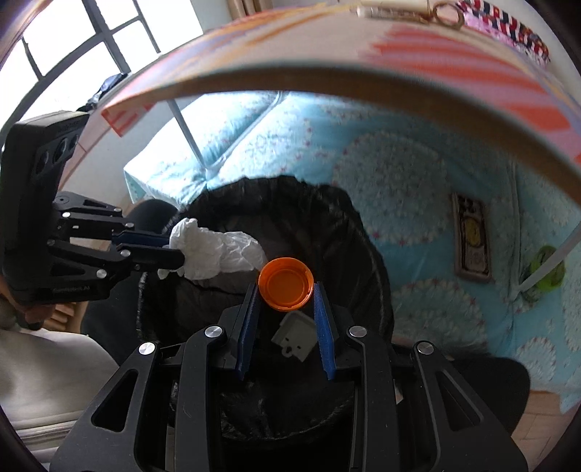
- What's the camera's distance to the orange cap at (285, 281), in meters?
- Approx. 0.122 m.
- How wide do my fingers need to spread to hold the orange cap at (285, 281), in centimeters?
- Approx. 3.1 cm.
